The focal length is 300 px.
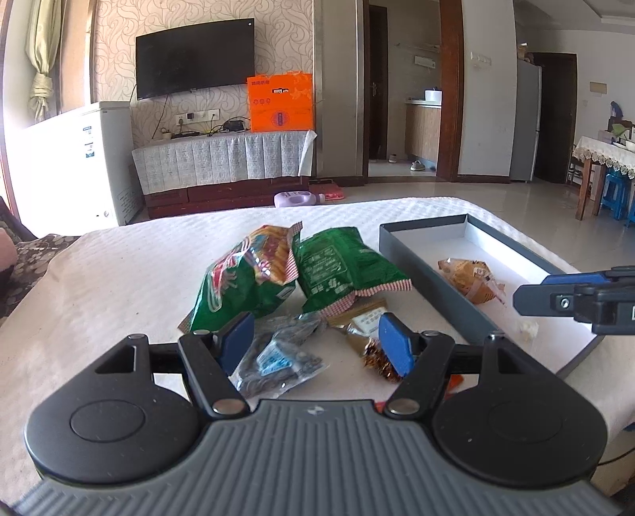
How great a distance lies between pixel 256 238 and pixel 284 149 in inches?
66.33

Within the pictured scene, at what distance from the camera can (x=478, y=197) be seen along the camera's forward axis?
2.263 m

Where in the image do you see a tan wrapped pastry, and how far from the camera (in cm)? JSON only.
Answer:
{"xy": [472, 280], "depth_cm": 28.3}

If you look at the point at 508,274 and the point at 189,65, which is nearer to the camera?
the point at 508,274

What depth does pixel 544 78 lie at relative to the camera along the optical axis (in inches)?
110.96

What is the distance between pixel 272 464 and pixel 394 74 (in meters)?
3.964

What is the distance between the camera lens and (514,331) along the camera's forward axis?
253mm

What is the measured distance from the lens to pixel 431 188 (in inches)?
96.53

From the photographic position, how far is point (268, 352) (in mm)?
222

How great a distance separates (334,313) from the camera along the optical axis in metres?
0.283

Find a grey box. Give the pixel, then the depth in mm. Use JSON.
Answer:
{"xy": [420, 274], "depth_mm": 323}

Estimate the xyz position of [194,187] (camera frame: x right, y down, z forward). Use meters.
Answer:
(-0.828, -0.413, 1.840)

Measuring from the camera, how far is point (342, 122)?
85.99 inches

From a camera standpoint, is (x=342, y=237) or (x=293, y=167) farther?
(x=293, y=167)

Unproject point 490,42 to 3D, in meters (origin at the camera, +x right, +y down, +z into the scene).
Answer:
(1.723, -2.053, 2.018)

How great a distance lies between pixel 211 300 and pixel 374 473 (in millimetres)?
241

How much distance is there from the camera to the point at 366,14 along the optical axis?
1793 millimetres

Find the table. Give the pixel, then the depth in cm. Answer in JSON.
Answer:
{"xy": [119, 278], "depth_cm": 35.9}

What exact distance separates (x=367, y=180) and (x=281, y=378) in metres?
2.397

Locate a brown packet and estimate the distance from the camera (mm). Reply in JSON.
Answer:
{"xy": [365, 325], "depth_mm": 245}

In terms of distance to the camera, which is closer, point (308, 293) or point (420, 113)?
point (308, 293)
